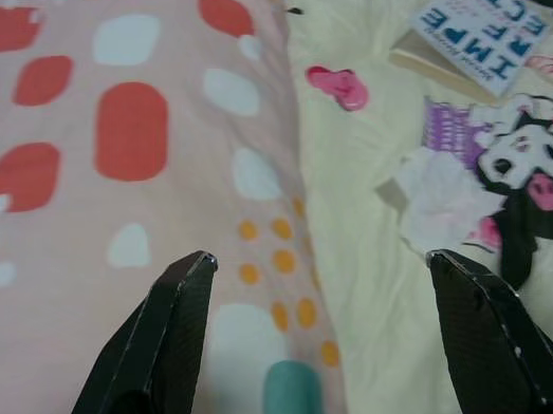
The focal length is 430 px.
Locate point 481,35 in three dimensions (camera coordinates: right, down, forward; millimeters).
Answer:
(259, -217, 539)

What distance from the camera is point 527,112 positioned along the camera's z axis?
0.45 m

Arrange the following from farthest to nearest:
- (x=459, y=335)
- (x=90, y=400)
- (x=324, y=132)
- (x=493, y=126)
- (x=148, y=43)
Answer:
1. (x=493, y=126)
2. (x=324, y=132)
3. (x=148, y=43)
4. (x=459, y=335)
5. (x=90, y=400)

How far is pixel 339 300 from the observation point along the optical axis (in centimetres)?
32.9

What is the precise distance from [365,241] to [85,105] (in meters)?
0.23

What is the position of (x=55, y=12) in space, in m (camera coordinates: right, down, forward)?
(-0.165, -0.146, 0.331)

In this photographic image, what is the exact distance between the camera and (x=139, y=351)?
0.07 meters

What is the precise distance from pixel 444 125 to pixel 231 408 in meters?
0.35

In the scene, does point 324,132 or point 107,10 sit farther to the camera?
point 324,132

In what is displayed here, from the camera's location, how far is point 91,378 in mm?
70

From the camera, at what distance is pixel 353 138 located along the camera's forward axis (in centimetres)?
41.2

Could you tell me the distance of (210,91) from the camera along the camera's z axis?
304 mm

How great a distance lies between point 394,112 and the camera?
1.439 ft

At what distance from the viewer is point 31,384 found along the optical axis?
0.21 metres

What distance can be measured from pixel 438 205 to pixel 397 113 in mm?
116

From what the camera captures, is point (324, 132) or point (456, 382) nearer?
point (456, 382)

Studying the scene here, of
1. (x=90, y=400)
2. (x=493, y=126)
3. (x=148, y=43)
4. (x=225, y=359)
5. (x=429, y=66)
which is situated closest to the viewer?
(x=90, y=400)

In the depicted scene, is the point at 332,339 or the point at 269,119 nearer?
the point at 332,339

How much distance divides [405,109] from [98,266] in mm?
339

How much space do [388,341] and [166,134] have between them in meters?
0.22

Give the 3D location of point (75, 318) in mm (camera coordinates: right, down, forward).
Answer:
(-102, 57, 219)

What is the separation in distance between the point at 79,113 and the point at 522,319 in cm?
27.1

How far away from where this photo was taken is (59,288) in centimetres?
22.4
